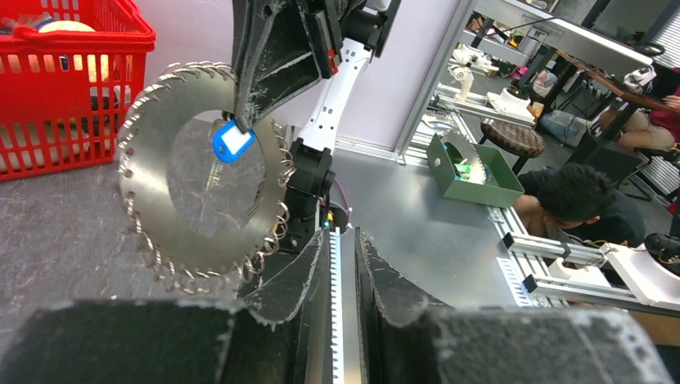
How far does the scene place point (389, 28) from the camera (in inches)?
22.85

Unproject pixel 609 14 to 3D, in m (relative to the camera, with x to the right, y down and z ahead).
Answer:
(3.077, -2.037, 3.947)

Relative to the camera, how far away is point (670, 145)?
2.738m

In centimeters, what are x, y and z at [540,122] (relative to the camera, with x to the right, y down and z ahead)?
(217.2, -75.9, 376.7)

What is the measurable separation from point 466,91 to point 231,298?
1.161m

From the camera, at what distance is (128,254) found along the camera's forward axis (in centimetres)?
50.8

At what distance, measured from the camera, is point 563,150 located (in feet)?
11.469

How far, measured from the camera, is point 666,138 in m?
2.729

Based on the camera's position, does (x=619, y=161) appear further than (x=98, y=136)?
Yes

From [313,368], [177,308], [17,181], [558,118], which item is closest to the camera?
[177,308]

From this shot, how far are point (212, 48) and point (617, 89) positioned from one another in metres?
2.971

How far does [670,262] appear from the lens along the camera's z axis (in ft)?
2.314

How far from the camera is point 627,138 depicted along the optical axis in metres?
2.826

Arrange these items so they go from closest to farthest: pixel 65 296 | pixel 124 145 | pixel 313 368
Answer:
pixel 313 368
pixel 124 145
pixel 65 296

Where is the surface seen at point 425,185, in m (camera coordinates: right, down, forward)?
(0.207, -0.015, 0.858)

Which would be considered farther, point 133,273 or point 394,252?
point 394,252

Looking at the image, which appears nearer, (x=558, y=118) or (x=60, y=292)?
(x=60, y=292)

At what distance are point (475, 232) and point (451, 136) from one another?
28.9cm

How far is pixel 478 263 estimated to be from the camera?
0.696 metres

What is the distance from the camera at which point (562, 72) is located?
3.579 metres

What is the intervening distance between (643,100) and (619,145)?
446 millimetres

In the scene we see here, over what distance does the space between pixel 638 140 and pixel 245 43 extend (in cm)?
356.3

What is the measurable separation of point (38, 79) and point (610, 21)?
17.181 feet
